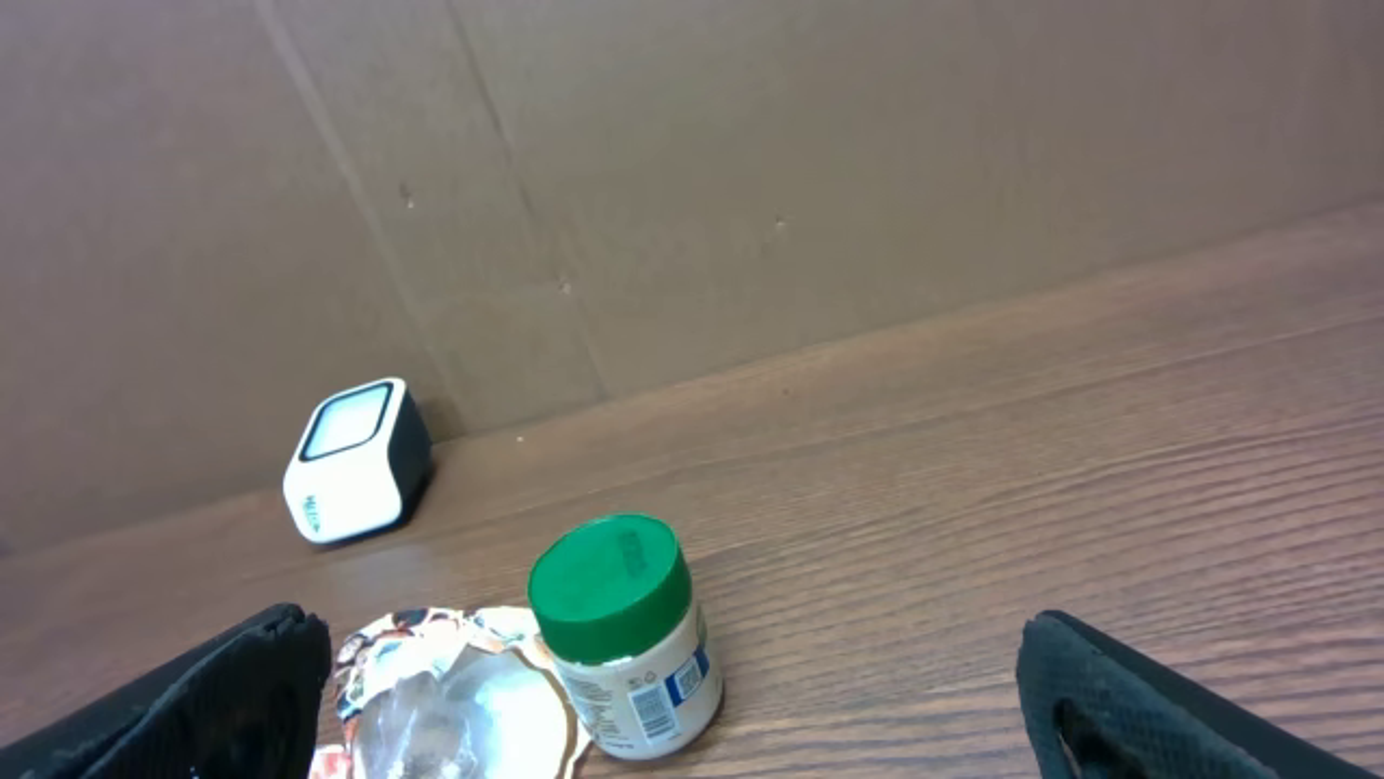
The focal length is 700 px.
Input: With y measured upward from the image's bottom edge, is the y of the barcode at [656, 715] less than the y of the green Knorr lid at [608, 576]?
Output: yes
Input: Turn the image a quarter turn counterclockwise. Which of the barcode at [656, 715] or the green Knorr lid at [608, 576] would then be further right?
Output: the barcode
